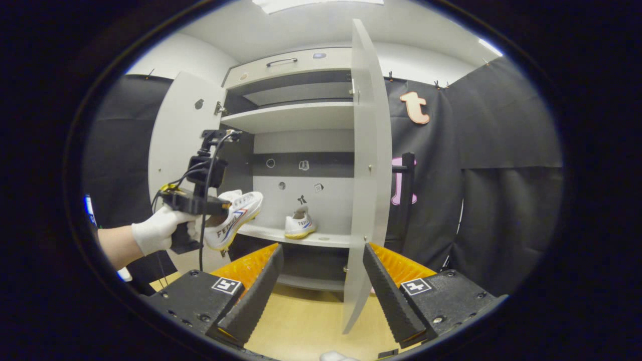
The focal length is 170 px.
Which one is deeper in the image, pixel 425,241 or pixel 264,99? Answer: pixel 425,241
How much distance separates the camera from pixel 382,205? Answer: roughly 153 mm
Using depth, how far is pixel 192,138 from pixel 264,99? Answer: roughly 409 mm
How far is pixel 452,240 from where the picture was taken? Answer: roughly 785 mm
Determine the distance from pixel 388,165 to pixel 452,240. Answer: roughly 1176 mm
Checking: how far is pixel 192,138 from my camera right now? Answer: roughly 340 mm
